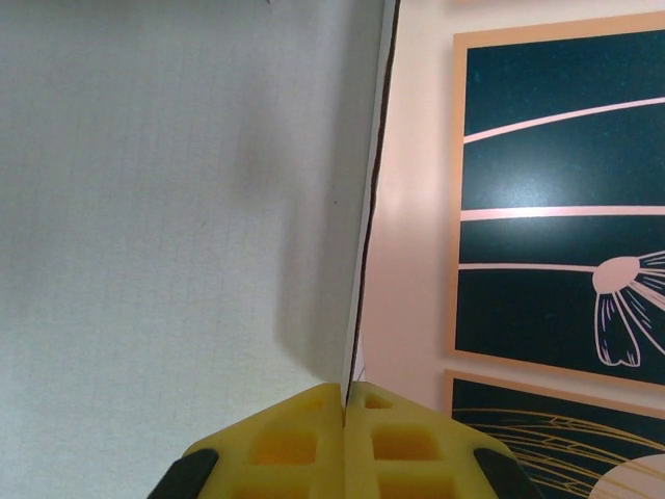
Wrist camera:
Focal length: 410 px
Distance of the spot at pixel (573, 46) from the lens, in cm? Roughly 29.9 cm.
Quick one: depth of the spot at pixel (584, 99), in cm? Around 31.1 cm.
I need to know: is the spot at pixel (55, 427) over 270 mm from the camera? no
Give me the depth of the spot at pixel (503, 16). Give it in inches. 12.0 in, roughly.
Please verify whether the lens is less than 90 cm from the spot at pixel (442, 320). yes
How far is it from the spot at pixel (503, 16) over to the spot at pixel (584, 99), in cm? That's roughly 8.8 cm.
